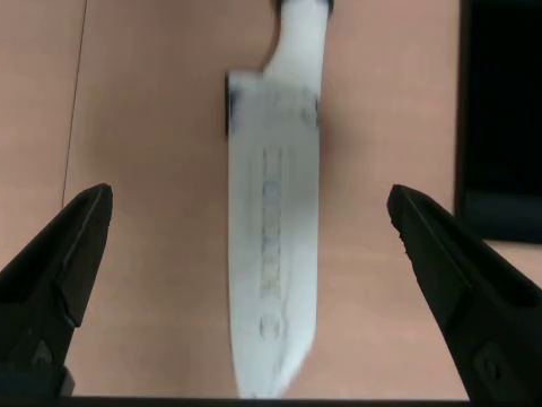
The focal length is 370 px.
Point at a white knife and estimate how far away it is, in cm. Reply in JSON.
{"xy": [273, 129], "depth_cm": 18.8}
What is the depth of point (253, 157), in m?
0.190
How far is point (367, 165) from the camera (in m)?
0.203
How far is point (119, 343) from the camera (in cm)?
18.6
